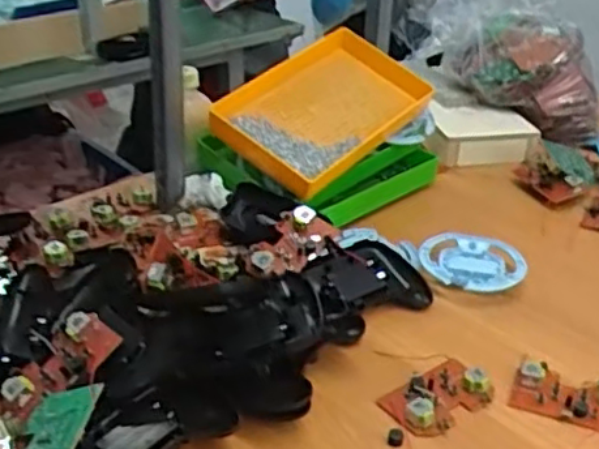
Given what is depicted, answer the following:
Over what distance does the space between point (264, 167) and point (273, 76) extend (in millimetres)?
134

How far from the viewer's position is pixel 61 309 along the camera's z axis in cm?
65.4

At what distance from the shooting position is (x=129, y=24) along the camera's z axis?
1.35 m

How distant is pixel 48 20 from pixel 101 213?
54.6cm

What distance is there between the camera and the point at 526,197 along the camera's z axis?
95.6cm

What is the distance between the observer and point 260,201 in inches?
32.27

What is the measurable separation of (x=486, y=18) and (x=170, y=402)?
788mm

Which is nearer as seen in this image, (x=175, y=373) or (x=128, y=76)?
(x=175, y=373)

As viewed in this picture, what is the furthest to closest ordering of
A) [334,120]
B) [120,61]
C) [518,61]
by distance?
[120,61] > [518,61] > [334,120]

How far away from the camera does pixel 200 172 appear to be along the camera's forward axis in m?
0.89

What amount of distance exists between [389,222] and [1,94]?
63.1 centimetres

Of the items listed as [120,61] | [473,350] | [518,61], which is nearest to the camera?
[473,350]

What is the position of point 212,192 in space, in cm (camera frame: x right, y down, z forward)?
(-9.3, -3.4, 84.9)

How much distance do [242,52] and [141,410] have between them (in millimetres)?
1033

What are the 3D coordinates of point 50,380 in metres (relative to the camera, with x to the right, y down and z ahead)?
(-0.187, 0.117, 0.599)

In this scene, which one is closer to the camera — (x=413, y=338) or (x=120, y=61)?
(x=413, y=338)

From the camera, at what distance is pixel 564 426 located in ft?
2.04

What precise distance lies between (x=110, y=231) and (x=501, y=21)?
2.156 feet

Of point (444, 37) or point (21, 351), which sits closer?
point (21, 351)

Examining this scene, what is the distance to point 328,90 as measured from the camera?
941 mm

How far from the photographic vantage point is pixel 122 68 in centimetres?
133.7

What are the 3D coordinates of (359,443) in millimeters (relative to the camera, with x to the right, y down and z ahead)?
(45, 165, 596)

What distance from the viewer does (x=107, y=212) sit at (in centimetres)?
85.9
